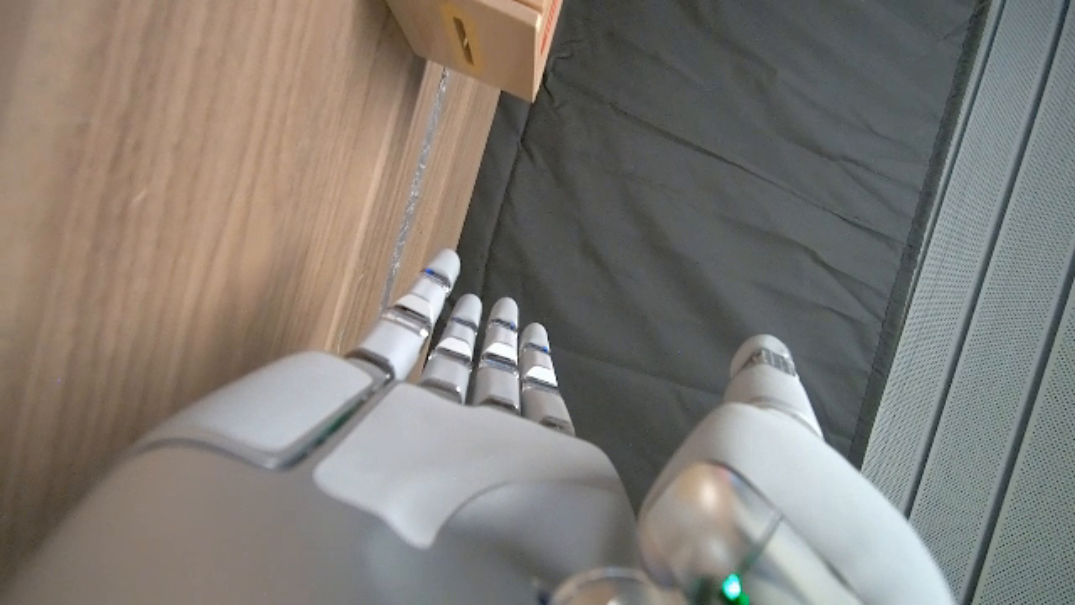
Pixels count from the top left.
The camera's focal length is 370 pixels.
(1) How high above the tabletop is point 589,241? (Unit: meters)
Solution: 0.203
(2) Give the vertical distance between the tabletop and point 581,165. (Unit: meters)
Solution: 0.154
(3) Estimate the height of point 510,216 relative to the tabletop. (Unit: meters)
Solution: 0.065
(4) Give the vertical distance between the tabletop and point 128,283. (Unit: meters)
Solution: 0.000
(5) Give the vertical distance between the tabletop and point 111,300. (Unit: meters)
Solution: 0.000
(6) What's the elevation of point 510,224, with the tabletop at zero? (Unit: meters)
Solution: 0.068
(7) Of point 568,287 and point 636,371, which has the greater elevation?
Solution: point 636,371
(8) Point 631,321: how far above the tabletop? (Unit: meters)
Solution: 0.312
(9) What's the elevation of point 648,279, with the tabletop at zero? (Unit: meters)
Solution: 0.320
